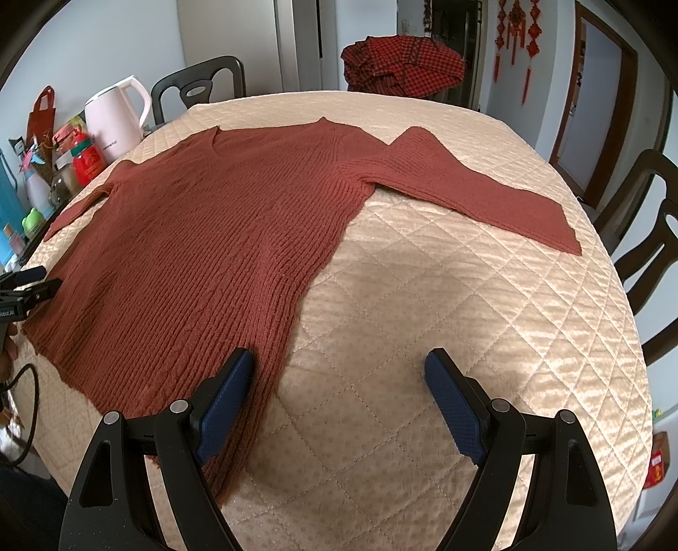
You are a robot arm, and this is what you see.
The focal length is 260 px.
[INFO] the point at [449, 439] vs the point at [184, 312] closest: The point at [449, 439].
[INFO] the point at [371, 426] z-depth: 10.0 cm.
[INFO] less depth (the point at [390, 491] vs the point at [295, 220]): The point at [390, 491].
[INFO] distance camera to the point at [248, 326]: 12.7 cm.
